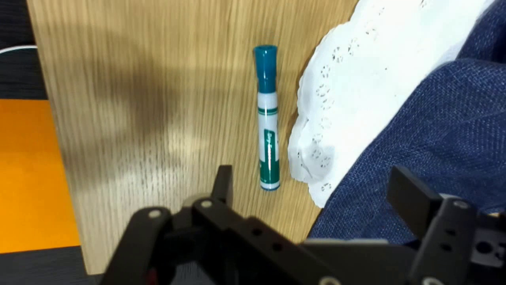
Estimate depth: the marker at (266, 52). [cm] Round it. 21 cm
